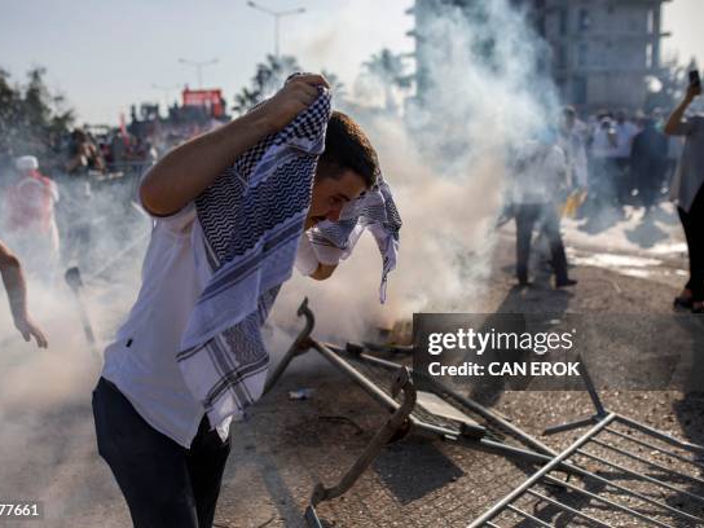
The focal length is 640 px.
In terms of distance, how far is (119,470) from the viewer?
1672mm

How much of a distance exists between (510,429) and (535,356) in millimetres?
1743

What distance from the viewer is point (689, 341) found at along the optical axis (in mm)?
5327

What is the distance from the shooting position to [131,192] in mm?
13418

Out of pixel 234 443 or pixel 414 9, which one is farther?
pixel 414 9

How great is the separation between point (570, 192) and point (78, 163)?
8.50 m

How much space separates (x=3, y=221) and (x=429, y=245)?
15.6 ft

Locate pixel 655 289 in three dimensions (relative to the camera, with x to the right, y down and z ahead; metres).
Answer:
(3.38, 0.28, 7.18)

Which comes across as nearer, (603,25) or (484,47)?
(484,47)

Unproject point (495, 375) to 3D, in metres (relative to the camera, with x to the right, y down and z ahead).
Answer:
(1.07, 0.84, 4.78)

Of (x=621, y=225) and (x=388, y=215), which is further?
(x=621, y=225)

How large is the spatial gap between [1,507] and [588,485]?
2.94 meters

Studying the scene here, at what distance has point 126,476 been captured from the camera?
1662 millimetres

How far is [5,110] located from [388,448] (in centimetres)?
2890

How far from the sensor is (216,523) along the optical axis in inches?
117

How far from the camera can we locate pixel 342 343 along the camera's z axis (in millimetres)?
5355

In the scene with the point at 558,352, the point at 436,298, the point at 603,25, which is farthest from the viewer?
the point at 603,25

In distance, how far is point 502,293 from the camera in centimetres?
727

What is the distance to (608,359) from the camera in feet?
16.4

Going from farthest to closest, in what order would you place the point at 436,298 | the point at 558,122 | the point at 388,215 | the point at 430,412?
the point at 558,122, the point at 436,298, the point at 430,412, the point at 388,215

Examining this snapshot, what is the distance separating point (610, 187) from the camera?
15832 millimetres

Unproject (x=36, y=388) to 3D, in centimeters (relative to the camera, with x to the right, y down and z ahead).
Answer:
(-228, 91, 459)

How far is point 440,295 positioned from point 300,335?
95.4 inches
